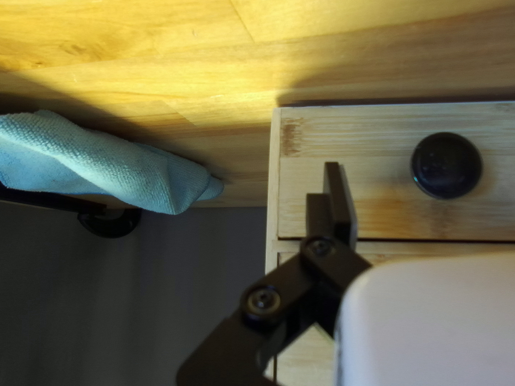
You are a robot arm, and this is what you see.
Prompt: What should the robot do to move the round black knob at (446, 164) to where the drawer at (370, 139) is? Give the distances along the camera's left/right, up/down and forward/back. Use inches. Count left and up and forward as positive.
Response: 1.2, 0.6, 0.9

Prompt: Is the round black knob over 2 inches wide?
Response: No.

